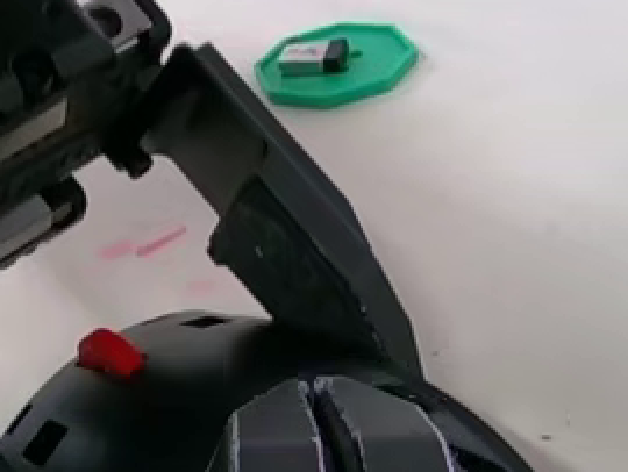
Question: How much distance separates the camera from the spot at pixel (x=31, y=431)?
Answer: 14.6 cm

Question: Estimate the true distance between the spot at pixel (x=122, y=349) and the spot at pixel (x=68, y=203).
Answer: 3.3 cm

Question: Looking at this photo, would you say the spot at pixel (x=63, y=426) is nearer to the camera than the spot at pixel (x=68, y=203)?
Answer: yep

Question: Let me check the distance from the spot at pixel (x=403, y=375) to the spot at pixel (x=310, y=359).
Answer: 1.5 cm

Question: What's the depth to the spot at pixel (x=382, y=277)?
Answer: 15.3 cm

Question: Distance, the spot at pixel (x=31, y=431) to the spot at pixel (x=382, y=277)?
Answer: 6.4 cm

Question: i need the depth for the spot at pixel (x=310, y=359)
Answer: 14.4 cm

